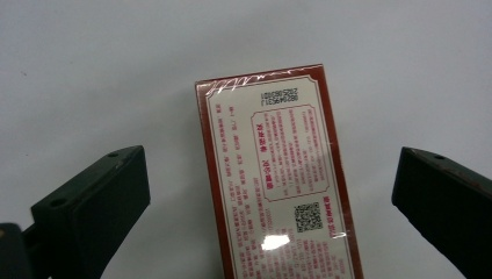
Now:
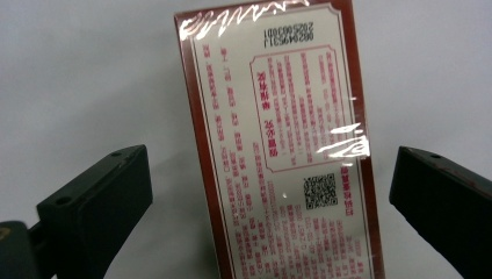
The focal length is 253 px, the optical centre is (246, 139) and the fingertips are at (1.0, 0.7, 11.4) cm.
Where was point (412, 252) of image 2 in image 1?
[393, 276]
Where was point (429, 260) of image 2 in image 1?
out of view
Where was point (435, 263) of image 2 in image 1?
out of view
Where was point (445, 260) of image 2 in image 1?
out of view
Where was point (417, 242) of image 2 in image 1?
[396, 266]
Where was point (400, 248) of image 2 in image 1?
[383, 272]
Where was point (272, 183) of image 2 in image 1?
[269, 211]
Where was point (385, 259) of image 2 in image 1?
out of view
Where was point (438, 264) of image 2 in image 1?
out of view
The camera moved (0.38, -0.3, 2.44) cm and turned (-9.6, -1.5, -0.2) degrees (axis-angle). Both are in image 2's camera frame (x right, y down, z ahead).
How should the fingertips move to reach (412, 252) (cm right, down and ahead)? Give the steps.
Match in image 1: (393, 276)
Lens distortion: small
Corrected for the turn = (393, 276) rotated by (9.6, 1.5, 0.2) degrees = (391, 227)
Parallax in y = 227 − 252 = -25 px
Pixels from centre = 227 − 139 = 88 px
Depth = (focal length × move down − pixels from centre × move ahead) ÷ parallax = (253 × (-0.3) − 88 × 2.44) ÷ (-25) = (-75.9 − 214.72) ÷ (-25) = -290.62 ÷ (-25) = 11.6 cm
Right of the camera = (x − centre x) × depth ÷ focal length = (412 − 246) × 11.6 ÷ 253 = 7.6 cm
Down from the camera = (y − centre y) × depth ÷ focal length = (252 − 139) × 11.6 ÷ 253 = 5.2 cm
From the fingertips = (right, down, depth) − fingertips = (7.6, 5.2, 11.6) − (1.0, 0.7, 11.4) = (6.6, 4.5, 0.2) cm
Between the fingers? no
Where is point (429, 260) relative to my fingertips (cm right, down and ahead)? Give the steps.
Match in image 1: out of view, so can't triangulate
Depth ≈ 12.0 cm
Right of the camera = (x − centre x) × depth ÷ focal length = (429 − 246) × 12.0 ÷ 253 = 8.7 cm
Down from the camera = (y − centre y) × depth ÷ focal length = (260 − 139) × 12.0 ÷ 253 = 5.7 cm
From the fingertips = (right, down, depth) − fingertips = (8.7, 5.7, 12.0) − (1.0, 0.7, 11.4) = (7.7, 5.0, 0.6) cm
Between the fingers? no
